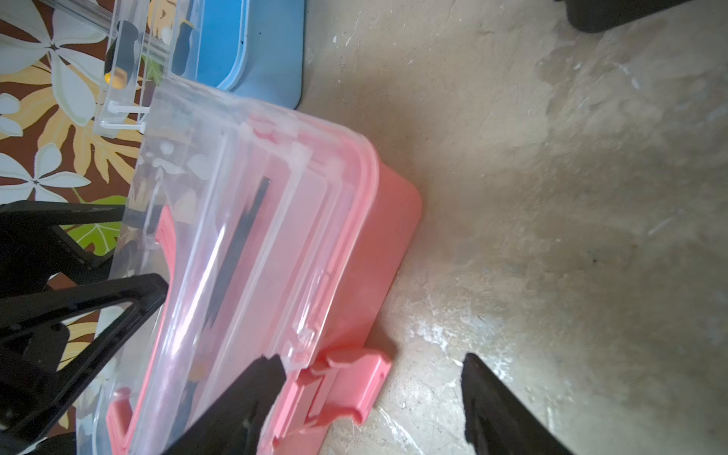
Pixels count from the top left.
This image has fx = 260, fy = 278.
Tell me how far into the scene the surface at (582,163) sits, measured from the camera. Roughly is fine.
Approximately 13 cm.

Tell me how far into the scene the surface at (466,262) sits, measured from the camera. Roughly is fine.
Approximately 16 cm.

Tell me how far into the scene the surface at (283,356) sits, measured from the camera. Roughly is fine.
Approximately 13 cm.

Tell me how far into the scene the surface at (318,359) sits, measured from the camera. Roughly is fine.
Approximately 14 cm.

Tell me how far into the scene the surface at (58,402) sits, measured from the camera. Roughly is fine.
Approximately 12 cm.

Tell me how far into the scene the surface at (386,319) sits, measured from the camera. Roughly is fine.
Approximately 18 cm.

